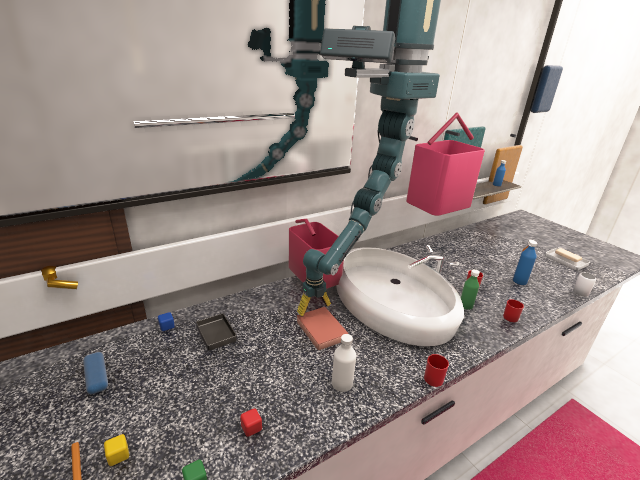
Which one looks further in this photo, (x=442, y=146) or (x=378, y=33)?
(x=442, y=146)

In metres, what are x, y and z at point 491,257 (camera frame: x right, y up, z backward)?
(0.934, -0.095, -2.059)

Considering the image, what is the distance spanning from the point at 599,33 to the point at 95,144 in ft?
10.25

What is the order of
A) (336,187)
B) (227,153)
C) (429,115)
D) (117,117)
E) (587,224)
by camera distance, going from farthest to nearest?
(587,224), (429,115), (336,187), (227,153), (117,117)

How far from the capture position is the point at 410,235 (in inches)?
93.55

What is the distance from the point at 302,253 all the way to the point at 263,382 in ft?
1.76

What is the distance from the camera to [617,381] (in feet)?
7.88

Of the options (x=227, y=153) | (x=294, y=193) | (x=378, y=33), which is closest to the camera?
(x=378, y=33)

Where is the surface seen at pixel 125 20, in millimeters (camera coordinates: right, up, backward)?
(-579, 653, -1125)

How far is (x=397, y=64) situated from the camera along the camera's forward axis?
126.6 cm

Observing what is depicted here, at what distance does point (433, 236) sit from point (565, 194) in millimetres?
1834

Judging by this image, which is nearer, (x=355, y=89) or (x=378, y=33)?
(x=378, y=33)

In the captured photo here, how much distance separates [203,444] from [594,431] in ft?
6.98

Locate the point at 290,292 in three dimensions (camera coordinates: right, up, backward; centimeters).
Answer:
(-13.2, -23.4, -168.8)

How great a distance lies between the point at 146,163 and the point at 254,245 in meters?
0.57

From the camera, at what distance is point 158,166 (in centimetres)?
134.8

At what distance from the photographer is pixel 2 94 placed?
1049mm

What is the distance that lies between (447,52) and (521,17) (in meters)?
0.57

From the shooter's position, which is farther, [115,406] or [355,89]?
[355,89]

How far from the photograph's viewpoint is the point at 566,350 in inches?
84.92

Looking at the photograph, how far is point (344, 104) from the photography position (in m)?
1.65

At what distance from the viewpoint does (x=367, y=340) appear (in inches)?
56.62

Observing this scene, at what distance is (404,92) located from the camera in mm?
1248
